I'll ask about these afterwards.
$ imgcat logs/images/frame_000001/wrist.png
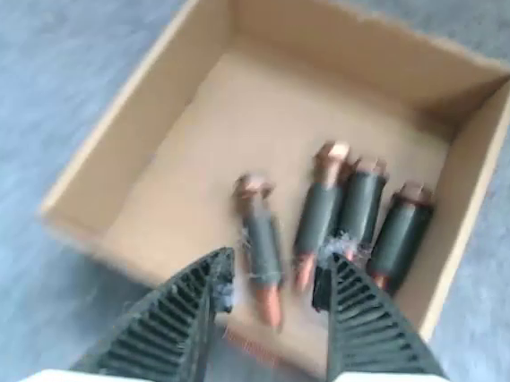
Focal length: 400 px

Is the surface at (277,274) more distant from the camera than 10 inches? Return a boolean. false
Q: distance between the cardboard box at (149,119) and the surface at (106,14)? 4.0 inches
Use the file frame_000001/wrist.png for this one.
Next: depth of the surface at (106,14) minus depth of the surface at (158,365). 6.6 inches
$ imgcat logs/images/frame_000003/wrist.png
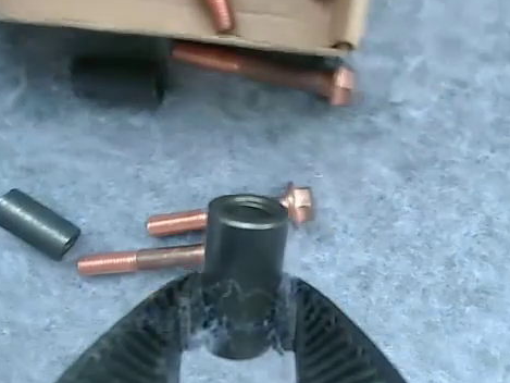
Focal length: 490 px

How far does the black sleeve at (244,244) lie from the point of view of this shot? 4.1 inches
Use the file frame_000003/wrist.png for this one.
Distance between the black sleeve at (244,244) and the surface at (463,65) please 5.4 inches
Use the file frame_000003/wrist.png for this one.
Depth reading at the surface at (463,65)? 7.7 inches
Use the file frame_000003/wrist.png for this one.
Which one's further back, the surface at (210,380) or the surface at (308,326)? the surface at (210,380)
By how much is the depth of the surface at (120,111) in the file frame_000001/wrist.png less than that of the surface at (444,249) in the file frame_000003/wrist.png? 1.7 inches
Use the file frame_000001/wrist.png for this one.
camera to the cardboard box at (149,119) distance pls 7.7 inches
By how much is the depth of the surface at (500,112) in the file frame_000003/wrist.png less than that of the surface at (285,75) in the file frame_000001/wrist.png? 1.3 inches
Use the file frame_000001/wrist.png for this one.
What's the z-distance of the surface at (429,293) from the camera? 5.9 inches
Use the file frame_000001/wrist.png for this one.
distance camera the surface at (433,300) 5.6 inches
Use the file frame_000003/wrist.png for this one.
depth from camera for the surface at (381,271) 8.7 inches
